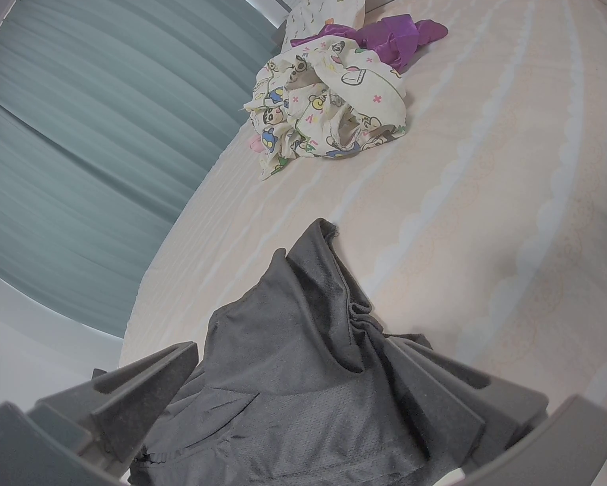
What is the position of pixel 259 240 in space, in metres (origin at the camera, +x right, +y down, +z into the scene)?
(-0.061, -0.003, 0.281)

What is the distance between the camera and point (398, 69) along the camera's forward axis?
232 millimetres

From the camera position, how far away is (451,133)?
148mm

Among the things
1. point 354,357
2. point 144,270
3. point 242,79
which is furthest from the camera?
point 144,270

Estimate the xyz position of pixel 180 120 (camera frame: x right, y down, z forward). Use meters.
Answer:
(-0.819, -0.835, 1.119)

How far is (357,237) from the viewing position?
0.17 meters

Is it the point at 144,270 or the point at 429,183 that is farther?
the point at 144,270

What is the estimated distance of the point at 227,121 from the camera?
1.26 metres

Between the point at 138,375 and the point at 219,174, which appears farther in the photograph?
the point at 219,174

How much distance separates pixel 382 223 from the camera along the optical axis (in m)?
0.16

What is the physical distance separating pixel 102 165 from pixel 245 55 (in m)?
1.28

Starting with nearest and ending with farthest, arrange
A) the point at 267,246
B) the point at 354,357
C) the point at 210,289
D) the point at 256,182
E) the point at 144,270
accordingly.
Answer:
the point at 354,357, the point at 267,246, the point at 210,289, the point at 256,182, the point at 144,270

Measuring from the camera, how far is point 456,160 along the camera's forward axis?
0.14m

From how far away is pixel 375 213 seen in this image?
172 mm

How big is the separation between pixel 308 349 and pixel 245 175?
0.45 meters

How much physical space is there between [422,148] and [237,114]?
4.877ft

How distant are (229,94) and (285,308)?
1.56 metres

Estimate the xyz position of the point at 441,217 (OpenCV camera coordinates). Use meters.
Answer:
(0.097, -0.018, 0.130)

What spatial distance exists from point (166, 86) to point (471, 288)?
167.5cm

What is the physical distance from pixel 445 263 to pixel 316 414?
125 mm

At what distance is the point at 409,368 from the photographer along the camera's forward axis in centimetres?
7.1

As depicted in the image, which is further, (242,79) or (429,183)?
(242,79)

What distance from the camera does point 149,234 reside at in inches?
54.69
